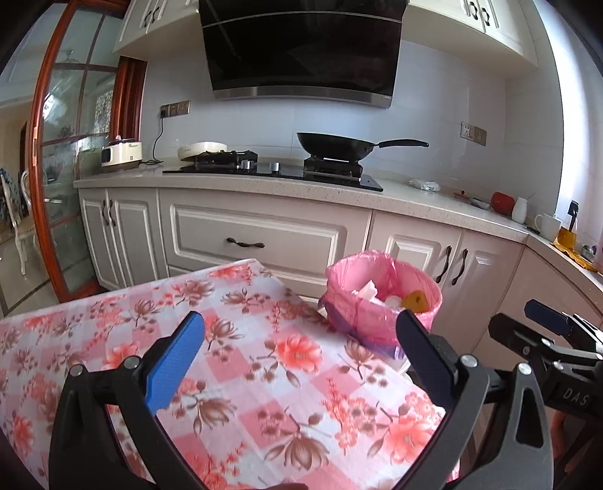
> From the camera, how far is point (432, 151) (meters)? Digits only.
0.983
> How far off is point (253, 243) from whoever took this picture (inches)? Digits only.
28.9
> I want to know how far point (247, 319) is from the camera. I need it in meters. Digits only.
0.404
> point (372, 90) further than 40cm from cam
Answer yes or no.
Yes
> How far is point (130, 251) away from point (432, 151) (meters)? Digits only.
1.572
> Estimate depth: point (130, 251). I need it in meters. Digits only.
0.892
